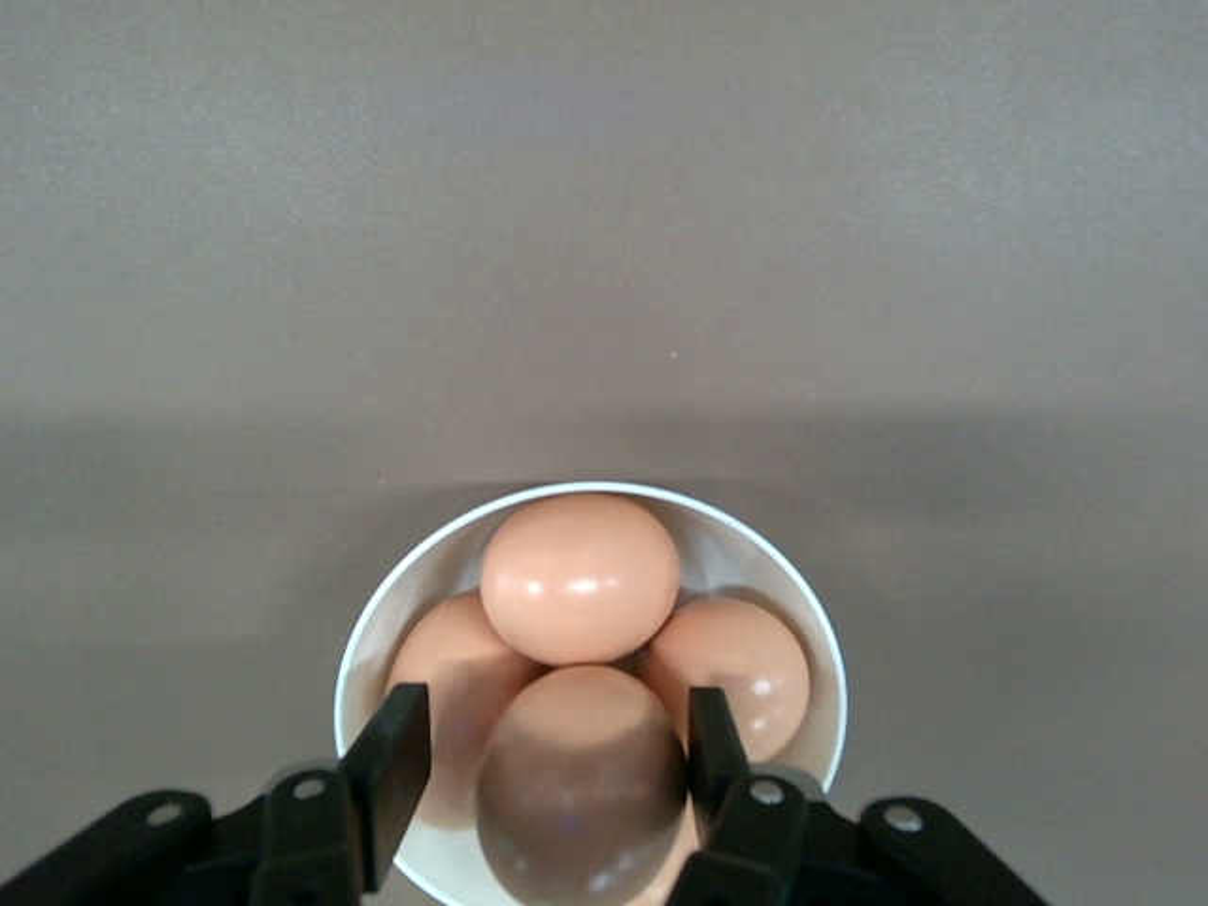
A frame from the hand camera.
1. Can you measure the egg @ (580, 567) to the bowl @ (727, 557)?
Roughly 4.2 cm.
2. Teleop here, how wide is the egg @ (580, 567) so I can set the jaws?
Close to 4.4 cm.
3. What is the distance between the camera and the bowl @ (727, 557)?
I'd estimate 18.0 cm.
